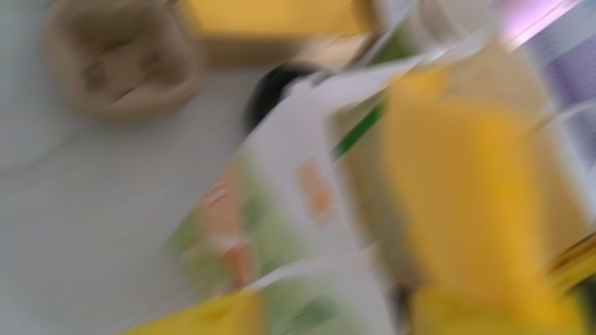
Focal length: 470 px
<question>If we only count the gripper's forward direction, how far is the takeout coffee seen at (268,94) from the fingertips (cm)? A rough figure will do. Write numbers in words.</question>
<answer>thirty-three centimetres</answer>
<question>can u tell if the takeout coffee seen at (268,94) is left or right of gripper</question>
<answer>left</answer>
